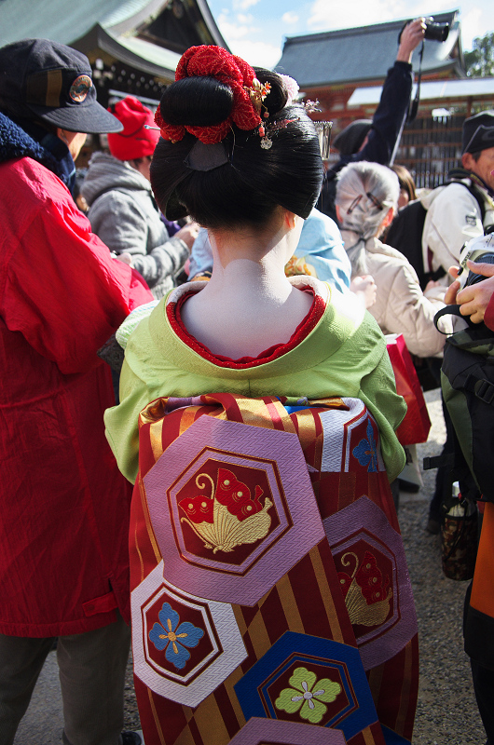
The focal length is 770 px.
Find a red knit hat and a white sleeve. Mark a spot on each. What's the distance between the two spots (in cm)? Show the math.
Red knit hat: pixel (132, 130), depth ≈ 289.7 cm
White sleeve: pixel (449, 226), depth ≈ 286.0 cm
Offset in the image plane ≈ 124.2 cm
Depth offset = 289.7 − 286.0 = 3.7 cm
Total distance = √(offset in the image plane² + depth offset²) = √(124.2² + 3.7²) = 124.3 cm
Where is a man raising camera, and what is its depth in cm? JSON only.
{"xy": [382, 120], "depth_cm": 305.0}
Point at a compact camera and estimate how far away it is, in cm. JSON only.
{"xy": [431, 30], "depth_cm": 319.4}
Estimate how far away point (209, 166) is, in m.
1.525
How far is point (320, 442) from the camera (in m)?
1.491
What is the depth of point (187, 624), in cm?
149.2
